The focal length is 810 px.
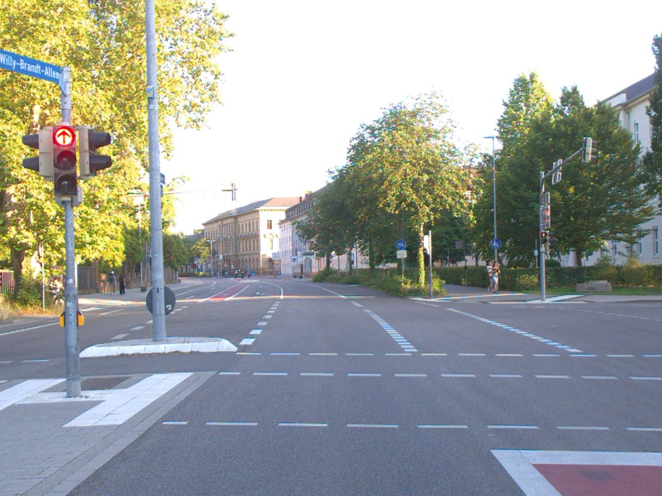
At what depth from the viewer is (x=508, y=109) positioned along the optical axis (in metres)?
55.1

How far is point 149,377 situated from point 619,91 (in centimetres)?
6081

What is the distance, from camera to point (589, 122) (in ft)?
156

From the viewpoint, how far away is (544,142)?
45.8 meters

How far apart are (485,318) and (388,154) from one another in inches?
783

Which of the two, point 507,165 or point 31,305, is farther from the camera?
point 507,165

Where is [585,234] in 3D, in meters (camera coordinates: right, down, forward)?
(14.12, -0.73, 44.82)

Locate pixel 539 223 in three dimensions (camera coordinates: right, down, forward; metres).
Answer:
(11.64, -1.28, 45.07)

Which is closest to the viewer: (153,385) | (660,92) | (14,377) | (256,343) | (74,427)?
(74,427)

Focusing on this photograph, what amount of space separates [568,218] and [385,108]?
12.7m

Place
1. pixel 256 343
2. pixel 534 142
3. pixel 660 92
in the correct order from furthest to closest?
pixel 534 142 → pixel 660 92 → pixel 256 343

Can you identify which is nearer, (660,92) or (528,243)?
(660,92)

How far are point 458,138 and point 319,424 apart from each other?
36.5 meters

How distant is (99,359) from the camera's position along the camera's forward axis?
14972mm

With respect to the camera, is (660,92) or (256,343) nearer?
(256,343)

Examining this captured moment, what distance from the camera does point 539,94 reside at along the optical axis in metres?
54.5

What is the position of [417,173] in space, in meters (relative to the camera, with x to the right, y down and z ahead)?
(4.51, -3.70, 42.02)

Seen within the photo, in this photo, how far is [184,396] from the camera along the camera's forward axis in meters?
9.77

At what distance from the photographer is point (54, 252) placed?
123 ft

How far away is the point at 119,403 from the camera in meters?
9.38

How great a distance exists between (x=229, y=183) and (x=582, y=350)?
28407 mm

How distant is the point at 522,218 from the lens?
45043 mm

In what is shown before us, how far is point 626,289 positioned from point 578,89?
1352 centimetres
